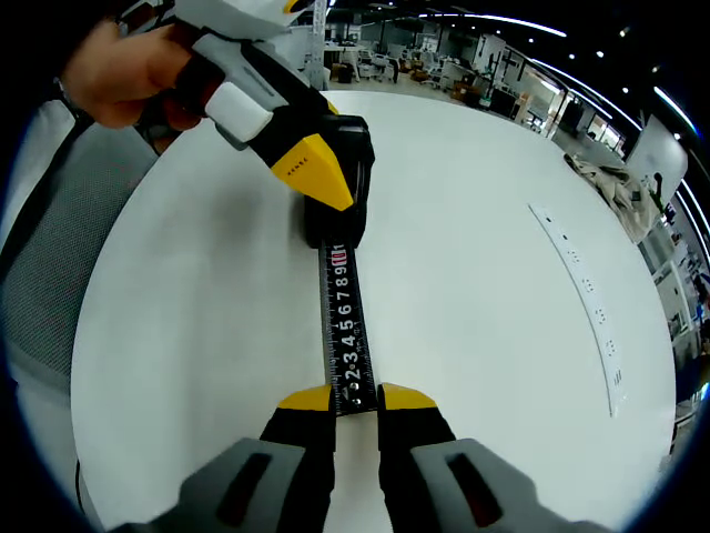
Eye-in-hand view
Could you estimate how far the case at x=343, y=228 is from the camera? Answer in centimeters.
Roughly 15.9 cm from the viewpoint.
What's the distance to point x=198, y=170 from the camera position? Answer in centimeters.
Looks like 23.5 cm.
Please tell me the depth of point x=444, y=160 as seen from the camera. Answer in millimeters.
Point x=444, y=160 sits about 275 mm away.
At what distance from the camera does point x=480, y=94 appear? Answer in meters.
Depth: 2.915 m.
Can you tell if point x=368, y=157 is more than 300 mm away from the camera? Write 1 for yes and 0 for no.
0
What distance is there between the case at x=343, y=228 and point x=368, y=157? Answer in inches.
It comes to 2.0 in.
